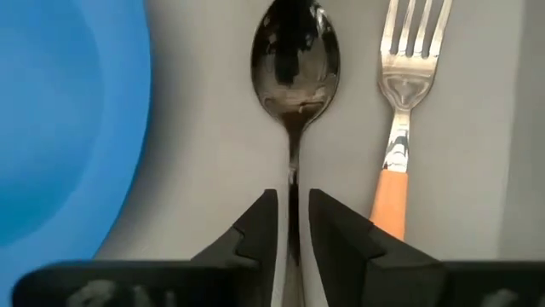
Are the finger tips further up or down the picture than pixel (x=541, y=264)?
Up.
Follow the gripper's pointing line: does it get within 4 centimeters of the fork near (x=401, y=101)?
No.
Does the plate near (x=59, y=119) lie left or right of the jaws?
Left.
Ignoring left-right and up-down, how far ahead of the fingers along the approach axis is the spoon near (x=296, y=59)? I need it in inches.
0.9 inches.
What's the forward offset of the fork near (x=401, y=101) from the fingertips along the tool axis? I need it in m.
0.020 meters.
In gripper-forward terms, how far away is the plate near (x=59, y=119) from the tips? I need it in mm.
41 millimeters.
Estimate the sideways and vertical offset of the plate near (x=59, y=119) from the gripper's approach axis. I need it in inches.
4.7 inches left, 0.9 inches up.
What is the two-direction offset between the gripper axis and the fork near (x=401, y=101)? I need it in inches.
1.7 inches right, 1.4 inches up.
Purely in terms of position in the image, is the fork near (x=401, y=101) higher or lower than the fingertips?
Higher.
